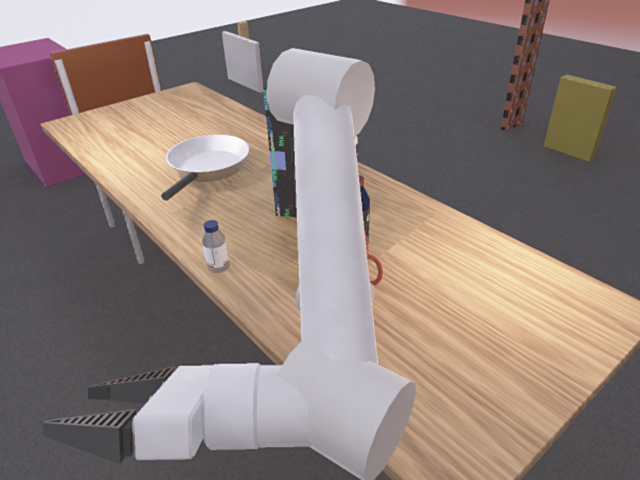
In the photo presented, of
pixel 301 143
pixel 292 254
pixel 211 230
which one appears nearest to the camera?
pixel 301 143

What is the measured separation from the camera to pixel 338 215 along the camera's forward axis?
48.8 cm

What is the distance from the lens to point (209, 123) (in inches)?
69.84

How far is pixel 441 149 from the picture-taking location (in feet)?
10.267

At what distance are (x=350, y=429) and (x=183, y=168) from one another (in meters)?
1.244

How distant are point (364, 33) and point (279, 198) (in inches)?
181.56

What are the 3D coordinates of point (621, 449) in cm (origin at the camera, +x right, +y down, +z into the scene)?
(89.4, 62.2, 151.3)

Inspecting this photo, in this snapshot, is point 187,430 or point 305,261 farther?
point 305,261

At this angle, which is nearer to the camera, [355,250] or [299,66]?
[355,250]

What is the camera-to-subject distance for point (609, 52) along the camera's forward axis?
180.02 inches

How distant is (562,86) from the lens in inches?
113.41

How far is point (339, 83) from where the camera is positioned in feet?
1.780

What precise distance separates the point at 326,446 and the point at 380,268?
0.608 m

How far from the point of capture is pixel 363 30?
5.439m

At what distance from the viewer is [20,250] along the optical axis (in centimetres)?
241.4

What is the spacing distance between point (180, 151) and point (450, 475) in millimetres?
1182

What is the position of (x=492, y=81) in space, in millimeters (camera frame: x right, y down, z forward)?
(1375, -1263, 4064)
